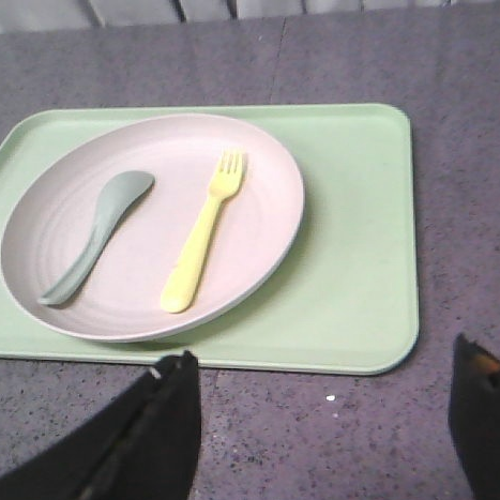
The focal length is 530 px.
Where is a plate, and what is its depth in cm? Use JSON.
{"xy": [178, 147], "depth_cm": 46.6}
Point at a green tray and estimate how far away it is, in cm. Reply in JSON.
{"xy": [334, 311], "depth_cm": 35.4}
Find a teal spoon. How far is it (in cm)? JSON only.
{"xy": [125, 186], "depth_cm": 42.9}
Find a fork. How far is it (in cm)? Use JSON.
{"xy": [178, 294], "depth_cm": 36.8}
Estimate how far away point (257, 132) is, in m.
0.44
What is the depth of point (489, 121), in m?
0.47
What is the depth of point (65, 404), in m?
0.33
